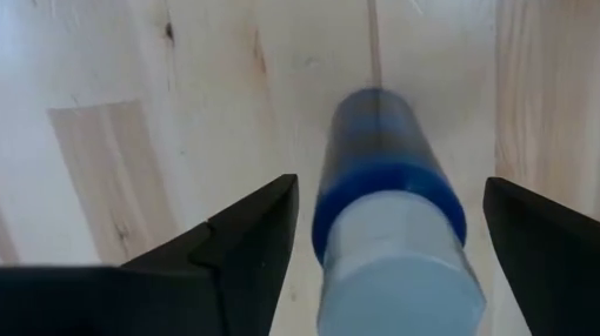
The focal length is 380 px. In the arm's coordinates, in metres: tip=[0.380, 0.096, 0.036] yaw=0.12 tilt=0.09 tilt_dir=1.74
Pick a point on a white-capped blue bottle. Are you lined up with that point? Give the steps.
White-capped blue bottle: at (401, 289)
Spot straight below the gripper: (393, 190)
Error right in the picture ≈ -0.004 m
Error up in the picture ≈ 0.009 m (measured parallel to the ground, though from here the point appears below the landing spot)
Picture right, in the arm's axes = (cos(yaw), sin(yaw)) = (cos(0.12), sin(0.12)) = (0.993, 0.120)
Picture up, in the arm's axes = (-sin(yaw), cos(yaw)) = (-0.120, 0.993)
Move = error right × picture right + error up × picture up = -0.004 × (0.993, 0.120) + 0.009 × (-0.120, 0.993) = (-0.005, 0.008) m
Goal = tip + move = (0.380, 0.096) + (-0.005, 0.008) = (0.375, 0.104) m
Length of the move = √((-0.005)² + 0.008²) = 0.009 m
Lined up (within 0.02 m)? 0.009 < 0.02, so yes
